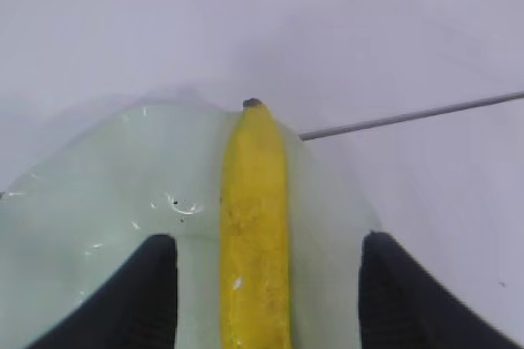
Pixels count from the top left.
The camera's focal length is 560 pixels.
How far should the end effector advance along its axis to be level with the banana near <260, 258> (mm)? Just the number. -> 152
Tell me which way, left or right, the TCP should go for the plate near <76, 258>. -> left
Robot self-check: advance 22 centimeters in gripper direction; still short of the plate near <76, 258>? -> no
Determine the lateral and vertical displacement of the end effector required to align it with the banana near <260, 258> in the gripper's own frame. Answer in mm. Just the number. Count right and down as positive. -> -3, 100
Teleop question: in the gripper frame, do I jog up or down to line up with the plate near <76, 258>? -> down
